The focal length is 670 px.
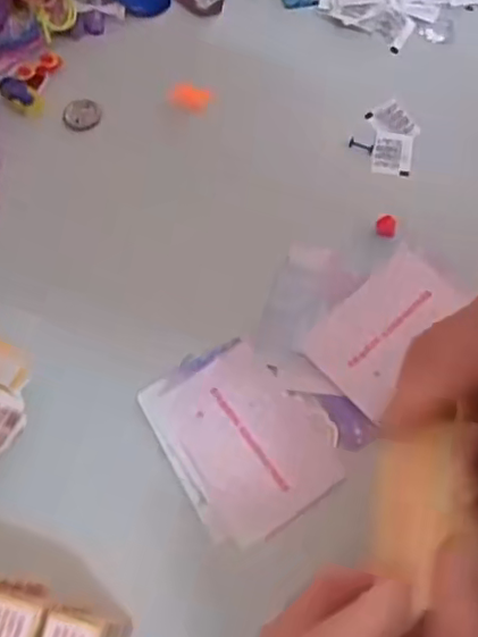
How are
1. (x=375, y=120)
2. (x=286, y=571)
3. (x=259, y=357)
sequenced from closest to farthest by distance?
(x=286, y=571) < (x=259, y=357) < (x=375, y=120)

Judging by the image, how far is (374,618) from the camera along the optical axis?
0.210m

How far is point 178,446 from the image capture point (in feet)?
1.102

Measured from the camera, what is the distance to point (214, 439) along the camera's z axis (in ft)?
1.101

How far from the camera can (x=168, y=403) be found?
1.132ft

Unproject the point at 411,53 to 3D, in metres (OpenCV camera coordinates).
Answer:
(0.116, -0.177, 0.436)

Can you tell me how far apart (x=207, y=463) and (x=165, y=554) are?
0.046m

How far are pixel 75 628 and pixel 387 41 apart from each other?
1.273 ft

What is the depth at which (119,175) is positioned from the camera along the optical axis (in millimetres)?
411

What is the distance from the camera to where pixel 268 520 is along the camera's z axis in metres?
0.319

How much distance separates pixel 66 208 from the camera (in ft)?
1.336

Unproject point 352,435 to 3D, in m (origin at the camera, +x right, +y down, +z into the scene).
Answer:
(0.057, 0.058, 0.331)

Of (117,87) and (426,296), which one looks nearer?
(426,296)

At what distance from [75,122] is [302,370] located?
22.2 centimetres

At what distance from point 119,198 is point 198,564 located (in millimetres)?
215

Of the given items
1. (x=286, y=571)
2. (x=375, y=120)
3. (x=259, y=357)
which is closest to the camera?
(x=286, y=571)

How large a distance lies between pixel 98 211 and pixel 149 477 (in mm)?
163

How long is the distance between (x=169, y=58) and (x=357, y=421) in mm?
277

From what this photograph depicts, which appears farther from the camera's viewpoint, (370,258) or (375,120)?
(375,120)

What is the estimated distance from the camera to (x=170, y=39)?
451 millimetres

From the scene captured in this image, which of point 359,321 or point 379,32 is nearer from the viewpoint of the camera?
point 359,321

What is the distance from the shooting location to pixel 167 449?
1.106 feet

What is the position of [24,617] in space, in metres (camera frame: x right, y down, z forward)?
(-0.078, 0.109, 0.249)
